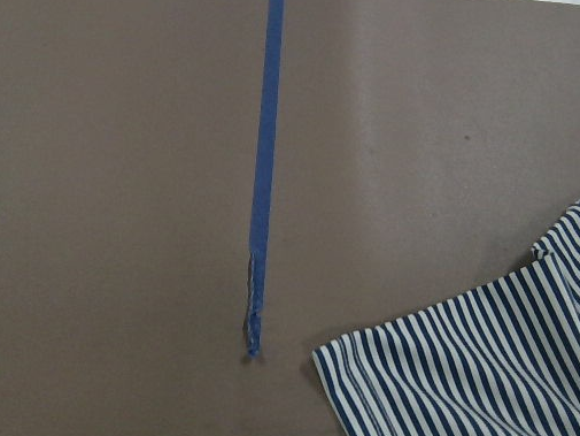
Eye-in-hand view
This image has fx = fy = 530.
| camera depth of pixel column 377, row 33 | 353 mm |
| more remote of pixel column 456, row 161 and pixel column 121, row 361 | pixel column 456, row 161 |
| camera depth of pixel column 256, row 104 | 325 mm |
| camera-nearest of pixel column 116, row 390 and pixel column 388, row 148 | pixel column 116, row 390 |
